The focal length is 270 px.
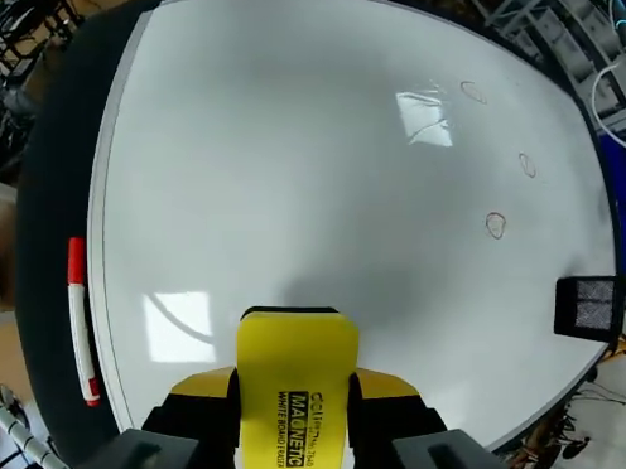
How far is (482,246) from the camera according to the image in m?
0.208

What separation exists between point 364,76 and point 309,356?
0.772ft

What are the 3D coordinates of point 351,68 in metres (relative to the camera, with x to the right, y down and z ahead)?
(0.038, -0.157, 0.214)

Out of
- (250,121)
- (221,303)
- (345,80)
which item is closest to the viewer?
(221,303)

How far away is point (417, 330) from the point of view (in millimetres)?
186

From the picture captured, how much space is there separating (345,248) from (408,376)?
0.377 feet

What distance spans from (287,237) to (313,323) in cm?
9.3

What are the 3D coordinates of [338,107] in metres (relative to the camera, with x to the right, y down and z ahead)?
(0.023, -0.106, 0.204)

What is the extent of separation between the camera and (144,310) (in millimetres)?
156

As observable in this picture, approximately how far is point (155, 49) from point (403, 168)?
10.59 inches

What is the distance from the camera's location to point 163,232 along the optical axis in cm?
16.7

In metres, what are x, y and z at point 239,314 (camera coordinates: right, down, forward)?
(-0.049, 0.053, 0.167)

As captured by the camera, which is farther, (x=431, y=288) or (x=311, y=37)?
(x=311, y=37)

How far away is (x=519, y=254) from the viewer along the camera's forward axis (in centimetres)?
21.7

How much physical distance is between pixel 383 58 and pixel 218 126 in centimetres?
17.9

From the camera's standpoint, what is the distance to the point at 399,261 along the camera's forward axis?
19.1cm

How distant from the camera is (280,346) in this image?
9.1 centimetres

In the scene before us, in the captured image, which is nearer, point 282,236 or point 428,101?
point 282,236

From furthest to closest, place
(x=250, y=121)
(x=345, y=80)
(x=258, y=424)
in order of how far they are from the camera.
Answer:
(x=345, y=80) → (x=250, y=121) → (x=258, y=424)

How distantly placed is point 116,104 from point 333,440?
296mm

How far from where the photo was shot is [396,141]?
0.681 ft

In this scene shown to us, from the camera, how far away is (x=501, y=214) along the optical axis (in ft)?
0.718

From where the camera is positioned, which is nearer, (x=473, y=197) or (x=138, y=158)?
(x=138, y=158)
